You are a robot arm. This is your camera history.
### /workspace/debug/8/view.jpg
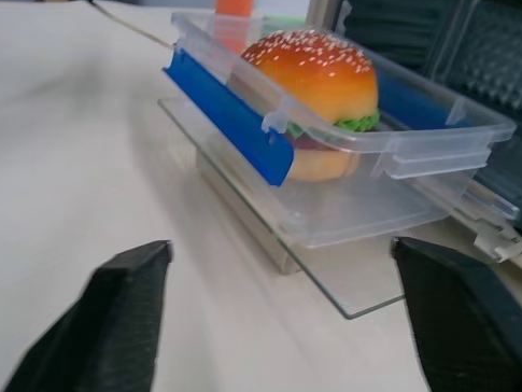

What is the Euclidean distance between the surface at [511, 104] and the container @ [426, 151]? The segment joining the surface at [511, 104] and the container @ [426, 151] has a length of 0.276 m.
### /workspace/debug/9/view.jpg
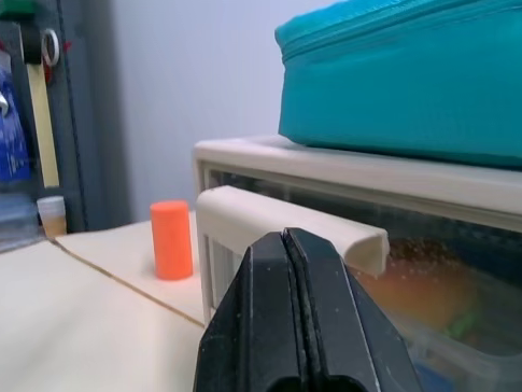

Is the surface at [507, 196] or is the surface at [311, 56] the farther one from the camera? Seen from the camera, of the surface at [507, 196] and the surface at [311, 56] the further one is the surface at [311, 56].
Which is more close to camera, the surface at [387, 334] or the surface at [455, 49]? Of the surface at [387, 334] and the surface at [455, 49], the camera is closer to the surface at [387, 334].
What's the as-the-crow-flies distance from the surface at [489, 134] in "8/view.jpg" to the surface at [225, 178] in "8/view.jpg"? The actual distance between the surface at [489, 134] in "8/view.jpg" and the surface at [225, 178] in "8/view.jpg" is close to 0.155 m.
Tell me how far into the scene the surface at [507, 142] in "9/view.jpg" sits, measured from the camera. The surface at [507, 142] in "9/view.jpg" sits 0.147 m from the camera.
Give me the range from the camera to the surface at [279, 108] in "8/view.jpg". The surface at [279, 108] in "8/view.jpg" lies at roughly 0.199 m from the camera.
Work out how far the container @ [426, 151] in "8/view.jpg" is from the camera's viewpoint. The estimated depth of the container @ [426, 151] in "8/view.jpg" from the camera is 0.205 m.
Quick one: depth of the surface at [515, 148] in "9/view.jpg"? The distance between the camera and the surface at [515, 148] in "9/view.jpg" comes out to 0.146 m.
